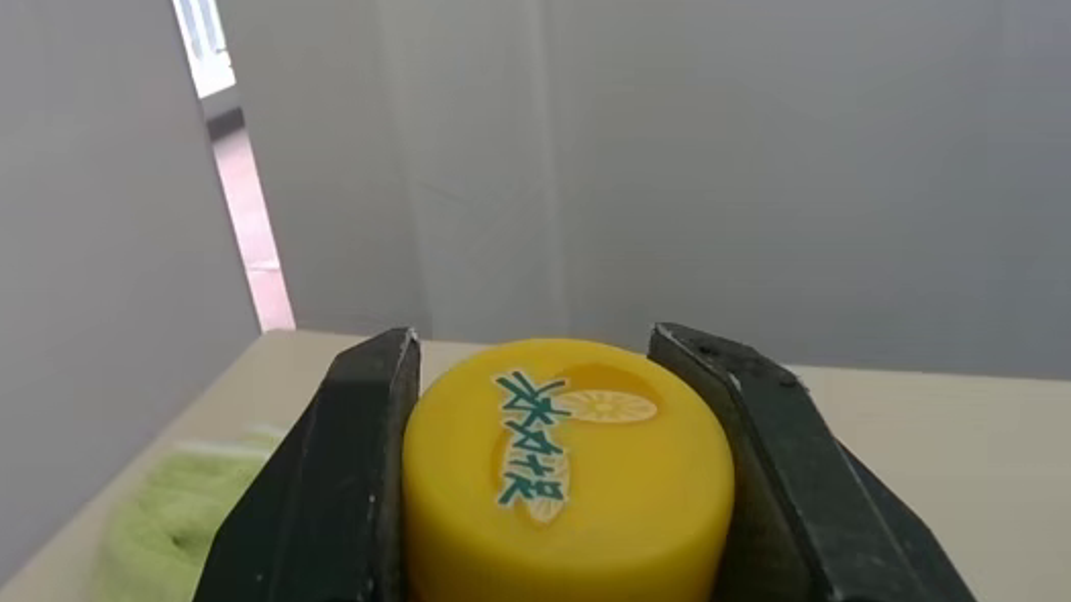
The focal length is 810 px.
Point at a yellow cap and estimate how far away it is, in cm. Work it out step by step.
Pixel: (568, 468)
Opposite edges: (405, 516), (724, 533)
Size in the image = √((724 - 405)² + (533 - 516)²) = 319 px
Actual size ≈ 2.7 cm
Distance from the camera = focal length × actual size / size in the image = 810 × 2.7 / 319 = 6.9 cm
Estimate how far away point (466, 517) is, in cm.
6.7
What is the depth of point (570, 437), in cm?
7.5
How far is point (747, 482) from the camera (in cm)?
6.9
